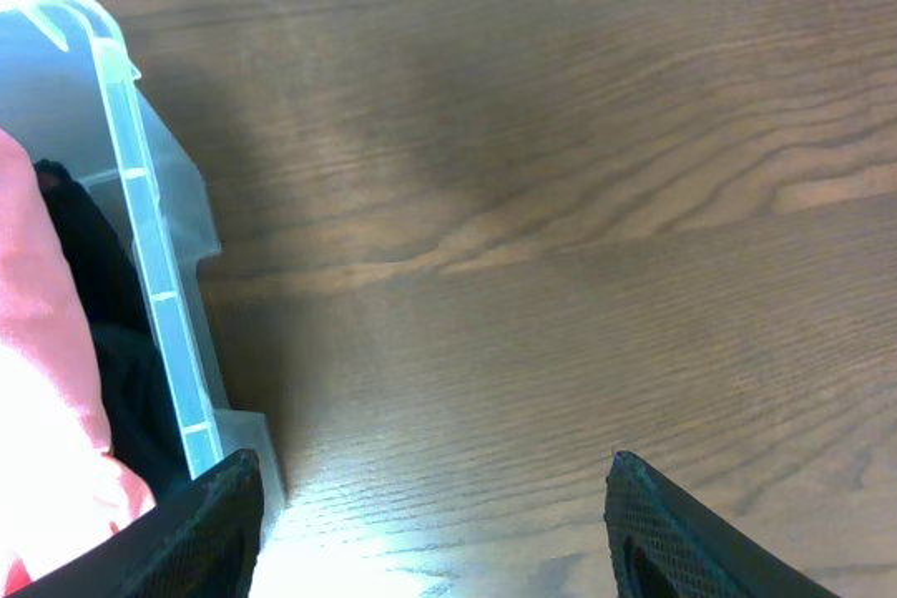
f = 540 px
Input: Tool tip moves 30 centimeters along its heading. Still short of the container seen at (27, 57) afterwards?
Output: No
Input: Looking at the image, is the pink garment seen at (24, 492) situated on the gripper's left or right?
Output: Left
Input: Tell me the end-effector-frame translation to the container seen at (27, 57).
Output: Left by 18.3 centimeters, then up by 7.0 centimeters, then forward by 18.8 centimeters
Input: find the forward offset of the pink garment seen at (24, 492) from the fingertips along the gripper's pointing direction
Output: 6.0 centimeters
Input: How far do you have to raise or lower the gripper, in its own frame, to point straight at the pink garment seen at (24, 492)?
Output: Down by 6.1 centimeters
